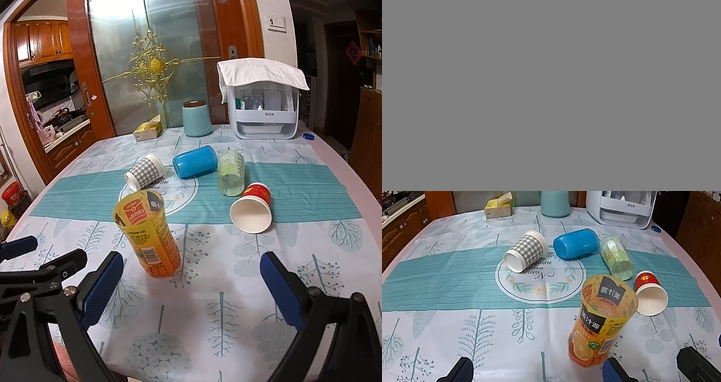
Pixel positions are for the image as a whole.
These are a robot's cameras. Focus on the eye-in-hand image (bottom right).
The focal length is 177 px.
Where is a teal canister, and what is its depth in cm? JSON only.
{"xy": [554, 199], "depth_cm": 54.3}
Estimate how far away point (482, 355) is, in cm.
26.7
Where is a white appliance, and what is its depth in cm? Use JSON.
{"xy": [620, 201], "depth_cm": 47.4}
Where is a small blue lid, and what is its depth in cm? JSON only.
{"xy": [656, 229], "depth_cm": 58.6}
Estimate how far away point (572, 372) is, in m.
0.247
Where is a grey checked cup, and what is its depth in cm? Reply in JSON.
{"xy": [527, 251], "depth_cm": 35.3}
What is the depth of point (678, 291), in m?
0.354
